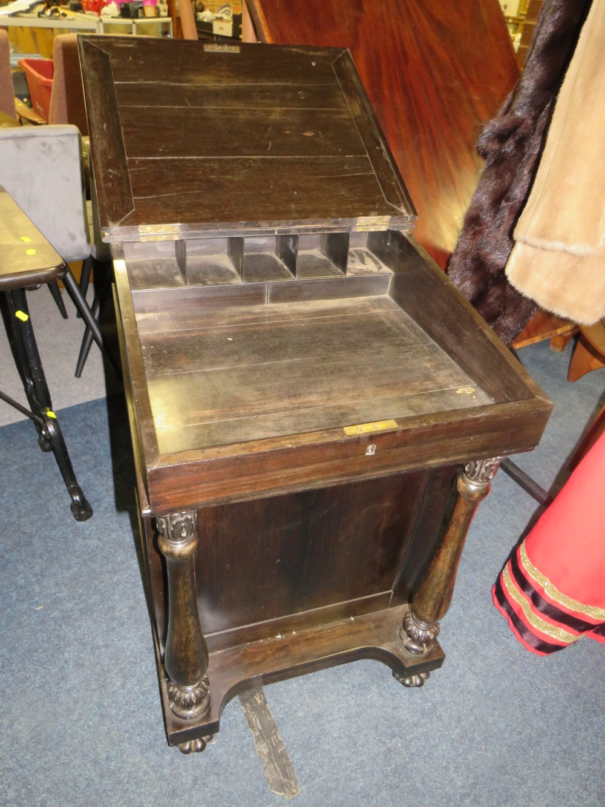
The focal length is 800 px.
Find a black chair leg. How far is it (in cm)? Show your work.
Position in the image: (87, 315)
Opposite edges: (65, 273), (118, 375)
Size in the image = √((118 - 65)² + (375 - 273)²) = 115 px
Real size ≈ 29.7 cm
Depth = focal length × real size / size in the image = 800 × 29.7 / 115 = 206.6 cm
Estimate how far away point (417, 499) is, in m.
1.417
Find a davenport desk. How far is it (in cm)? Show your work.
Position in the image: (288, 370)
Opposite edges: (225, 46), (341, 661)
Size in the image = √((341 - 225)² + (661 - 46)²) = 626 px
Real size ≈ 109.1 cm
Depth = focal length × real size / size in the image = 800 × 109.1 / 626 = 139.4 cm
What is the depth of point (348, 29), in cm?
168.6
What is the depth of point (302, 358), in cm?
134.9
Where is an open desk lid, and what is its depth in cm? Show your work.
Position in the image: (233, 140)
Opposite edges: (88, 115), (398, 171)
Size in the image = √((398 - 88)² + (171 - 115)²) = 315 px
Real size ≈ 55.9 cm
Depth = focal length × real size / size in the image = 800 × 55.9 / 315 = 142.0 cm
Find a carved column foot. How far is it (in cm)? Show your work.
Position in the image: (183, 620)
Opposite edges: (175, 513), (192, 748)
Size in the image = √((192 - 175)² + (748 - 513)²) = 236 px
Real size ≈ 37.9 cm
Depth = focal length × real size / size in the image = 800 × 37.9 / 236 = 128.5 cm
